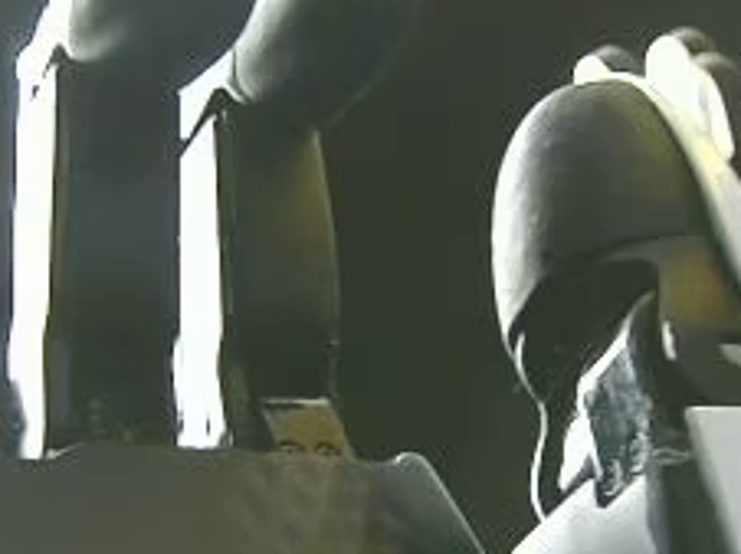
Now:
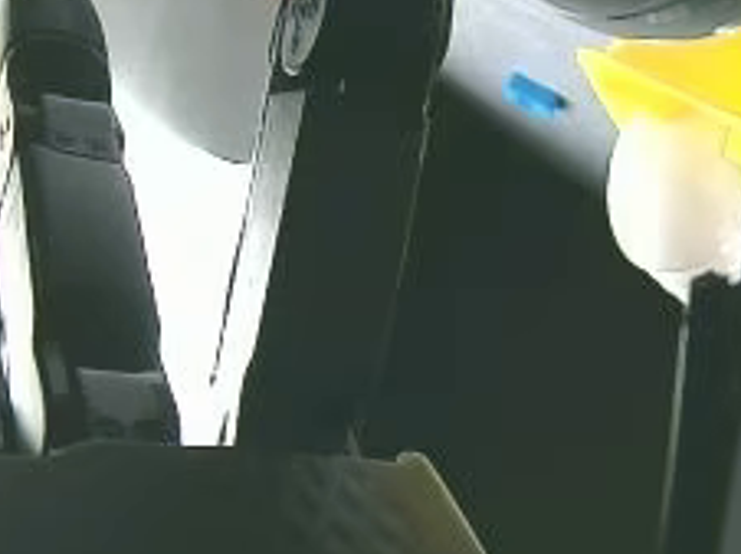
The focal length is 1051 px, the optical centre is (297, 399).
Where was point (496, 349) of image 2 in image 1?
out of view
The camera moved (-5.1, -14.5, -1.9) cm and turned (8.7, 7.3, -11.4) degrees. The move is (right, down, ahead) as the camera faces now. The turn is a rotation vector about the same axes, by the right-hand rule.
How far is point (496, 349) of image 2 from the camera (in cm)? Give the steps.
In image 1: out of view, so can't triangulate
Depth ~ 81.1 cm
